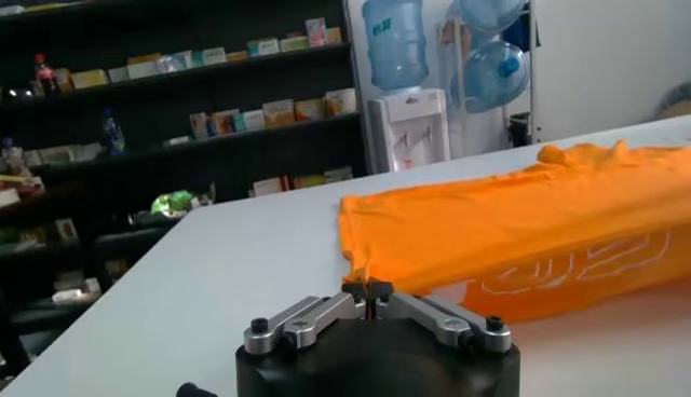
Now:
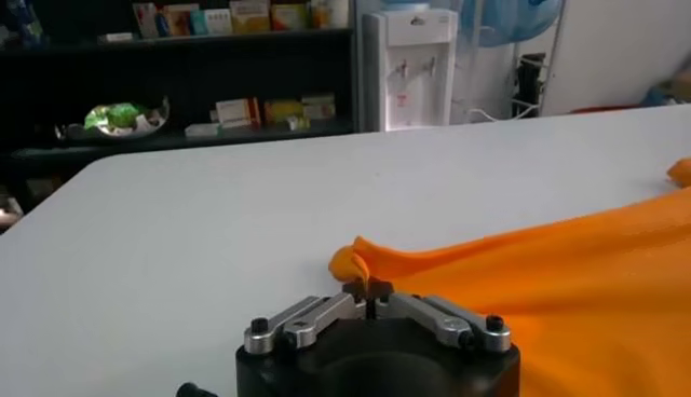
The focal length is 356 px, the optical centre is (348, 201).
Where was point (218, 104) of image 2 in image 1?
[255, 183]
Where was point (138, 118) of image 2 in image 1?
[192, 200]
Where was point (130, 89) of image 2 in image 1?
[186, 181]
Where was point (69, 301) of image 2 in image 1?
[204, 261]
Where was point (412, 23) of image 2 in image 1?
[408, 102]
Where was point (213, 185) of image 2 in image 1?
[268, 212]
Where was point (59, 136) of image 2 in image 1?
[131, 222]
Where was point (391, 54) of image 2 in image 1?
[393, 128]
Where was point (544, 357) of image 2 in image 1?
[438, 248]
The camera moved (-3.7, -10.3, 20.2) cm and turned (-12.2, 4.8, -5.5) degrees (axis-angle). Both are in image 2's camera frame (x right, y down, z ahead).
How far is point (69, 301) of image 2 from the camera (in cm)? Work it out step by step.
In image 1: (204, 261)
Lens distortion: small
Corrected for the turn = (204, 261) rotated by (12.2, -4.8, 5.5) degrees = (168, 170)
Parallax in y = 170 - 301 = -131 px
Pixels from centre = 170 - 201 = -31 px
Depth = (focal length · move down - pixels from centre · move ahead) / parallax = (356 · (-10.3) - (-31) · 20.2) / (-131) = (-3666.8 - (-626.2)) / (-131) = -3040.6 / (-131) = 23.2 cm
